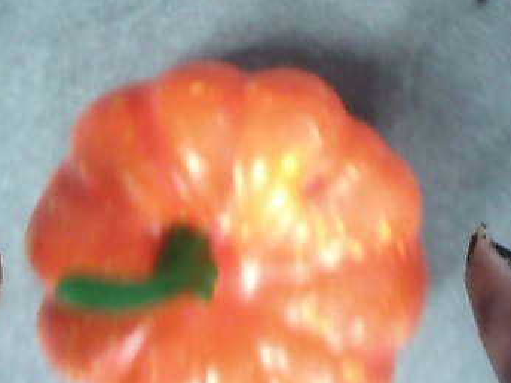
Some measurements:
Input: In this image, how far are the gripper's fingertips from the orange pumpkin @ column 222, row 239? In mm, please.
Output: 12 millimetres
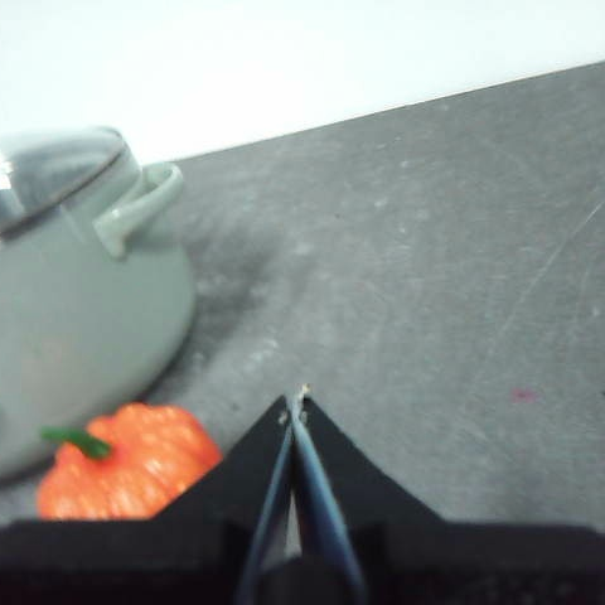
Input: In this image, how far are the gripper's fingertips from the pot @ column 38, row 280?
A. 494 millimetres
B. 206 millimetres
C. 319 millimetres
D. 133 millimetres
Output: B
